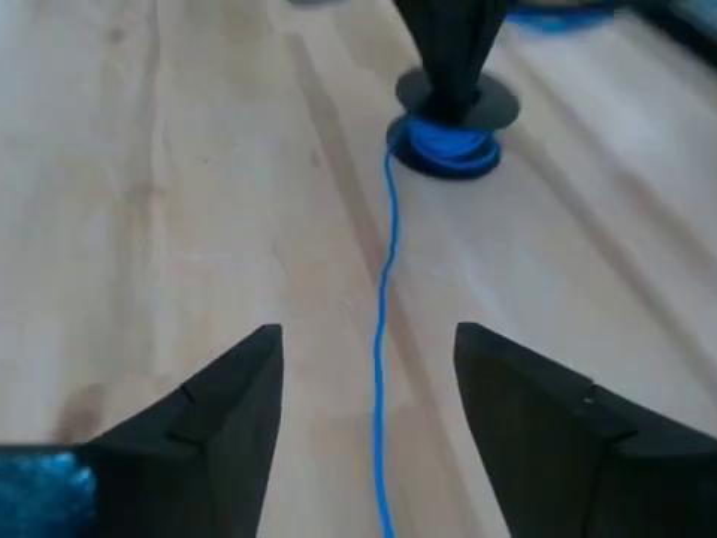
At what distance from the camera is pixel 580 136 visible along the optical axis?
1.048 ft

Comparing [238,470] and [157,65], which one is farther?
[157,65]

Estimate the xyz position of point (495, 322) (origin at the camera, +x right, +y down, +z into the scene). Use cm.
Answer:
(6.0, 2.4, 21.7)

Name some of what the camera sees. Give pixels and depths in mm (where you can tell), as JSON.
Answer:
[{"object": "blue cord", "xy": [383, 301]}, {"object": "disc", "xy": [450, 142], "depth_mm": 263}]

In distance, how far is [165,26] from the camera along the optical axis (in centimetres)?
36.0

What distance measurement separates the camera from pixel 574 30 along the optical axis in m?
0.427

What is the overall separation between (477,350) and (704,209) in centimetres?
26.4

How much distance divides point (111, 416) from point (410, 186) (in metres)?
0.185

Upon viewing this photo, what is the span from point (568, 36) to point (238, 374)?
1.476 feet

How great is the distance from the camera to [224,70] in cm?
32.7

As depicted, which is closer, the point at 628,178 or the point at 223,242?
the point at 223,242

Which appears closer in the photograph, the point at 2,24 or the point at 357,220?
the point at 357,220

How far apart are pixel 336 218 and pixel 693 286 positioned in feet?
0.591

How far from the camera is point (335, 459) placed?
0.559 feet

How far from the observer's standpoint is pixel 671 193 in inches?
11.48

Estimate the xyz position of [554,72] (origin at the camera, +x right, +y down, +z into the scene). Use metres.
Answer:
(0.149, -0.150, 0.373)

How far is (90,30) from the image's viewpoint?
0.345 meters

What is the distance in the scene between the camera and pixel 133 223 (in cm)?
23.0
